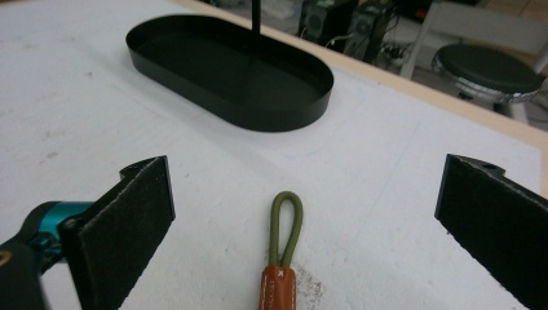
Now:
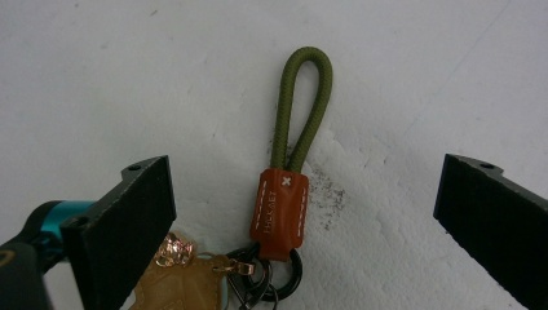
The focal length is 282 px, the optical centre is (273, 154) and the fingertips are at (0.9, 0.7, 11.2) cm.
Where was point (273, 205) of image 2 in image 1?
[273, 290]
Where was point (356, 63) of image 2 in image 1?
[316, 200]
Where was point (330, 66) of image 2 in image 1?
[300, 201]
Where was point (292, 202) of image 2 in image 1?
[286, 288]
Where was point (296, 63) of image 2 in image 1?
[279, 200]
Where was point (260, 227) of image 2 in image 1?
[265, 308]
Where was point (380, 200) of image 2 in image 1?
[347, 287]
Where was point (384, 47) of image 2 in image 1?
[332, 190]
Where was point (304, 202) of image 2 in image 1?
[294, 289]
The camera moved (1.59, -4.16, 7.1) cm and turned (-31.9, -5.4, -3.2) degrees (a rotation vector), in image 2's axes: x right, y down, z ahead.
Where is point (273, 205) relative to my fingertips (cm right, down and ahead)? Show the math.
Same point in image 1: (273, 290)
Lens distortion: small
With the camera's turn undone = (273, 290) rotated by (31.9, 5.4, 3.2) degrees = (296, 124)
Shift in y = 124 - 205 = -81 px
Pixels from centre = 124 - 154 = -30 px
Depth = (focal length * move down - pixels from centre * move ahead) / shift = (282 * (-4.16) - (-30) * 7.1) / (-81) = (-1173.12 - (-213)) / (-81) = -960.12 / (-81) = 11.9 cm
Right of the camera = (x - centre x) * depth / focal length = (273 - 273) * 11.9 / 282 = 0.0 cm
Down from the camera = (y - centre y) * depth / focal length = (205 - 154) * 11.9 / 282 = 2.2 cm
From the fingertips = (right, down, depth) - fingertips = (0.0, 2.2, 11.9) - (0.9, 0.7, 11.2) = (-0.9, 1.5, 0.7) cm
If I closed now, would that point be between the fingertips? maybe
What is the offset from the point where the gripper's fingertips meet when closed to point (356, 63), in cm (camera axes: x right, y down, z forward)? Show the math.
Same point in image 1: (316, 200)
Lens distortion: small
With the camera's turn undone = (316, 200) rotated by (31.9, 5.4, 3.2) degrees = (350, 39)
Shift in y = 39 - 63 = -24 px
Pixels from centre = 39 - 154 = -115 px
Depth = (focal length * move down - pixels from centre * move ahead) / shift = (282 * (-4.16) - (-115) * 7.1) / (-24) = (-1173.12 - (-816.5)) / (-24) = -356.62 / (-24) = 14.9 cm
Right of the camera = (x - centre x) * depth / focal length = (356 - 273) * 14.9 / 282 = 4.4 cm
Down from the camera = (y - centre y) * depth / focal length = (63 - 154) * 14.9 / 282 = -4.8 cm
From the fingertips = (right, down, depth) - fingertips = (4.4, -4.8, 14.9) - (0.9, 0.7, 11.2) = (3.5, -5.5, 3.7) cm
If I closed now, would that point be between the fingertips? no
